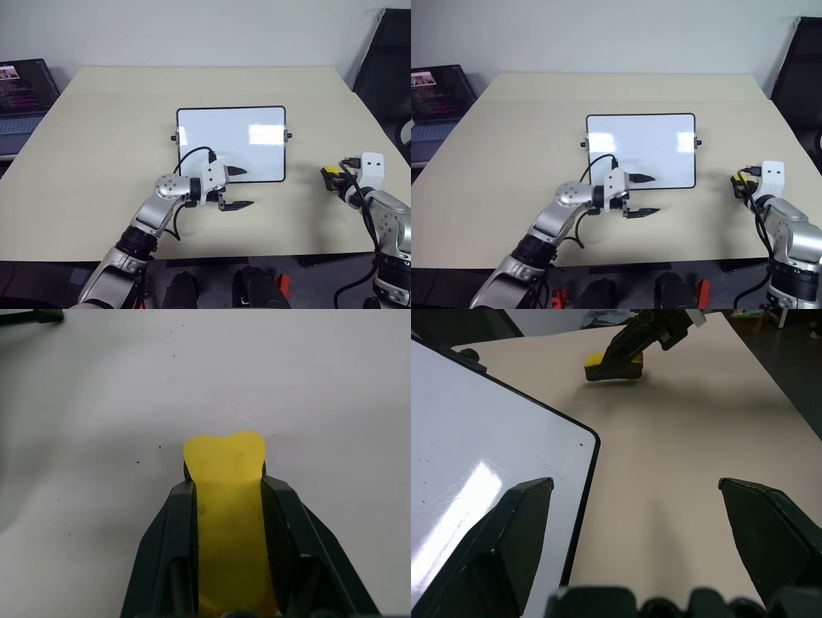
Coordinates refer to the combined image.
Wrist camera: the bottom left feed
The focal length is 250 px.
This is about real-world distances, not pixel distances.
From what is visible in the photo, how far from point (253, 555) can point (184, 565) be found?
0.097 ft

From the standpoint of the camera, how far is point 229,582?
78 mm

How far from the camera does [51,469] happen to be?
12.9 cm

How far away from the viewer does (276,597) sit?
0.236 ft

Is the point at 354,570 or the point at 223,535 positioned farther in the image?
the point at 223,535

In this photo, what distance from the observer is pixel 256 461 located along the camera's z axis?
0.325 ft

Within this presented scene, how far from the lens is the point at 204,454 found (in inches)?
4.01

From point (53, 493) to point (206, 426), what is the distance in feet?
0.279

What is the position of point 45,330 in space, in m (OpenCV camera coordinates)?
(-0.115, -0.097, 0.184)

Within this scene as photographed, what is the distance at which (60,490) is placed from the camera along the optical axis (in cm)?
12.3

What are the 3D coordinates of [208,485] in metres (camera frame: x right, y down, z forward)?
(0.002, 0.008, 0.093)

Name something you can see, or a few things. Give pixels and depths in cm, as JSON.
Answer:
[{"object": "eraser", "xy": [224, 482], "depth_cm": 9.4}]

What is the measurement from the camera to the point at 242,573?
7.9 cm

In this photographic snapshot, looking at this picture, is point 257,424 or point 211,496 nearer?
point 211,496

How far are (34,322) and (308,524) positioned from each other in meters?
0.221

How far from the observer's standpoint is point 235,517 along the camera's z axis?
87 millimetres

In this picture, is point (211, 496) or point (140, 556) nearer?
point (140, 556)
